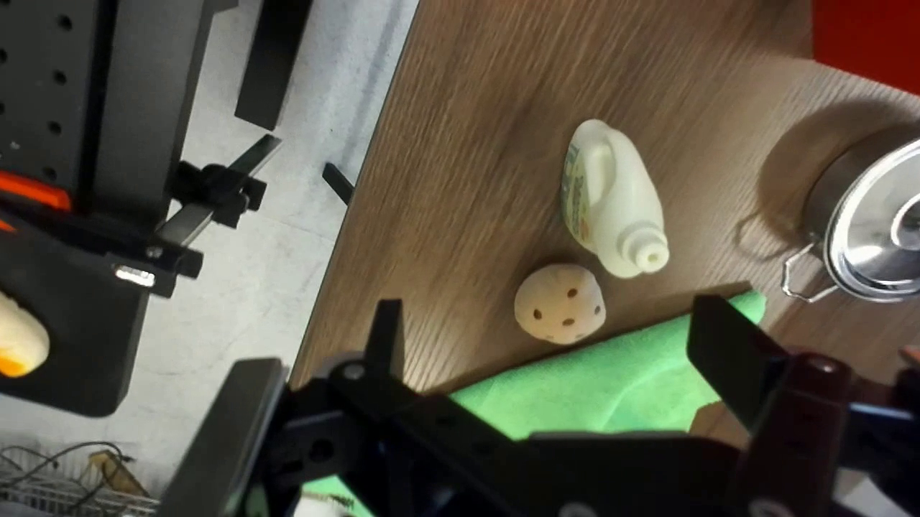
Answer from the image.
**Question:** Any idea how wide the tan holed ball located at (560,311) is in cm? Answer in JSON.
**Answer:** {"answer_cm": 5.2}

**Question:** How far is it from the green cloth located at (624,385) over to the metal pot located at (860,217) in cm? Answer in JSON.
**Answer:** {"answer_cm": 15.7}

